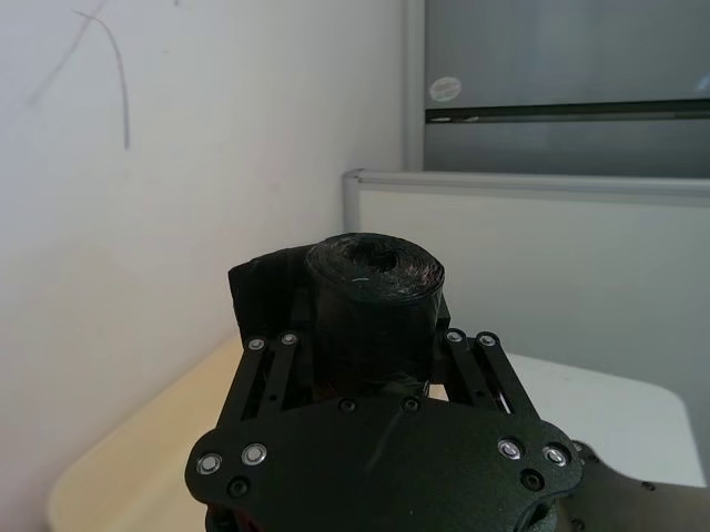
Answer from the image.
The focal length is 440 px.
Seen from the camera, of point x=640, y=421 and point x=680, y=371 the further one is point x=680, y=371.
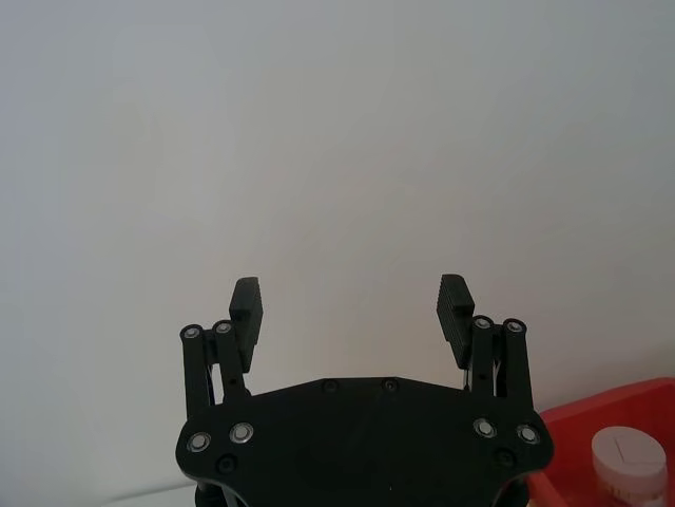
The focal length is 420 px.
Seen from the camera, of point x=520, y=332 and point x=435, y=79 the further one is point x=435, y=79.
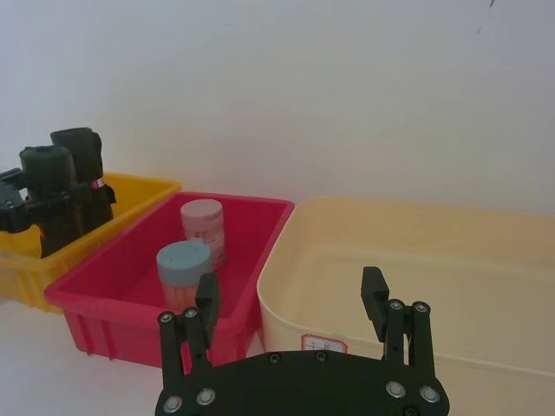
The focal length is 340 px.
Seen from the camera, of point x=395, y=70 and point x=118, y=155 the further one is point x=118, y=155.
